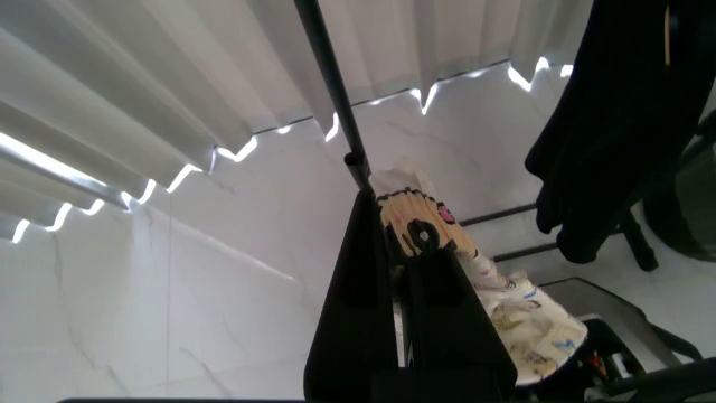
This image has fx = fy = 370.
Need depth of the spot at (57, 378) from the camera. 1324 millimetres
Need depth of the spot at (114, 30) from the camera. 933 millimetres
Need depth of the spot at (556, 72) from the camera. 1392 millimetres
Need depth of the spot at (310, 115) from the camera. 1506 millimetres
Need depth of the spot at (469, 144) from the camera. 1354 millimetres
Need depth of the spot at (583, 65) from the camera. 526 millimetres
